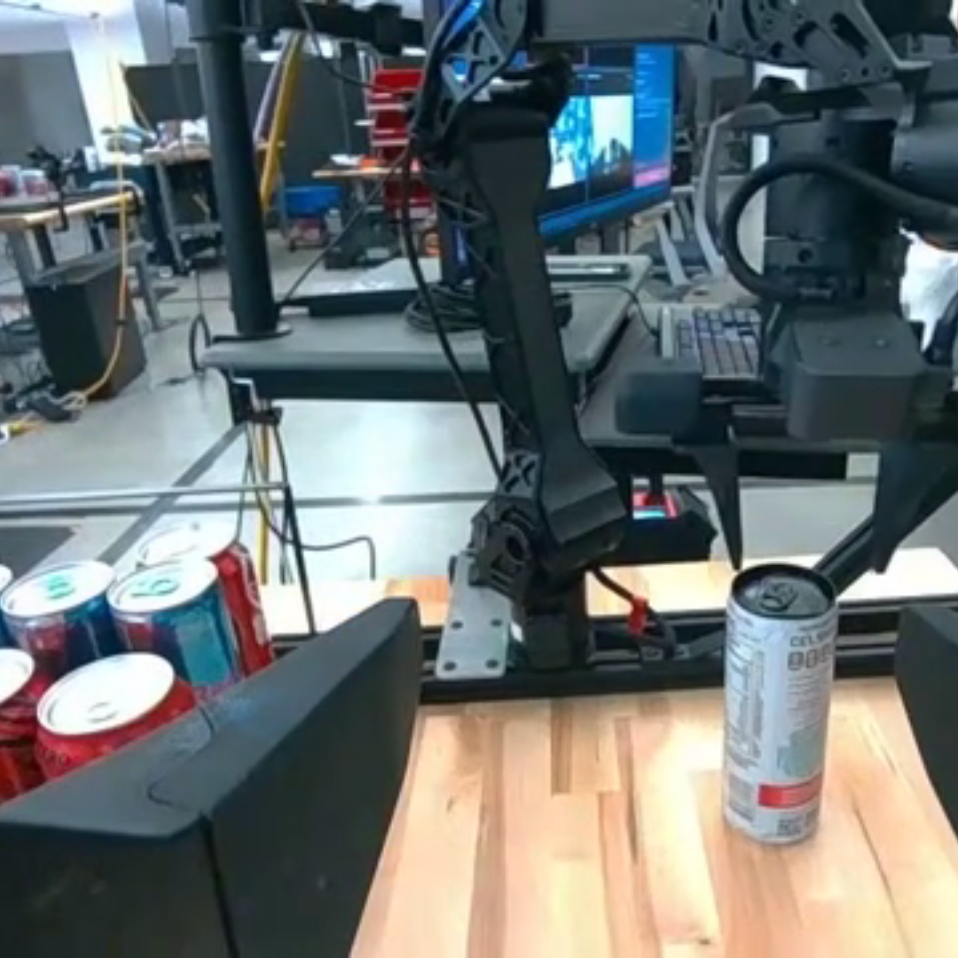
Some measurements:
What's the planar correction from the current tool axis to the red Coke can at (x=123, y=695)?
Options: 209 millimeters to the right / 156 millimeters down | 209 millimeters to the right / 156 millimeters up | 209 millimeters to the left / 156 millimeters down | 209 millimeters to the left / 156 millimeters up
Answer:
209 millimeters to the left / 156 millimeters down
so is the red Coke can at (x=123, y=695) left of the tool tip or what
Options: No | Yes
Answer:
Yes
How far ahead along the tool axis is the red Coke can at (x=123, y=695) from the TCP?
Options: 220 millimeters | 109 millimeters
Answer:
220 millimeters
